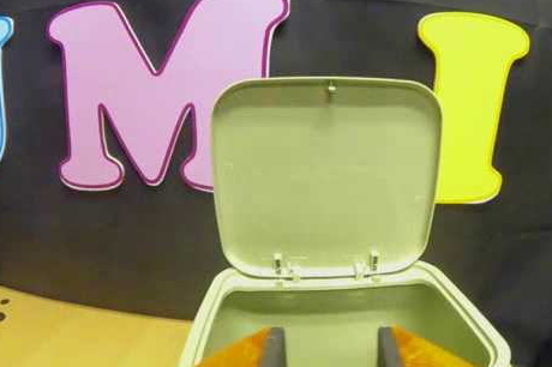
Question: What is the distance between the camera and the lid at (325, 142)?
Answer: I'd estimate 30.8 centimetres.

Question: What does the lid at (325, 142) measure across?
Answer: Somewhere near 19.0 centimetres.

